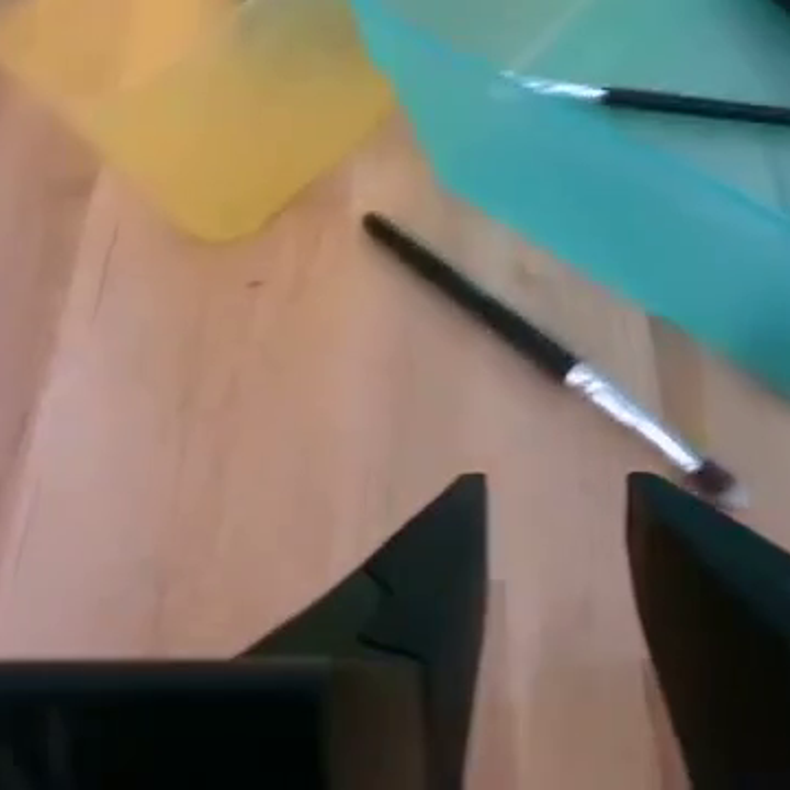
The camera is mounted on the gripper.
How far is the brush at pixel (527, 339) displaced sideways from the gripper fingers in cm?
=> The sideways correction needed to align the end effector with the brush at pixel (527, 339) is 0.4 centimeters left.
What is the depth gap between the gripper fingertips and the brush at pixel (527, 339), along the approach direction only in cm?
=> The approach depth from the fingertips to the brush at pixel (527, 339) is about 9.4 centimeters.
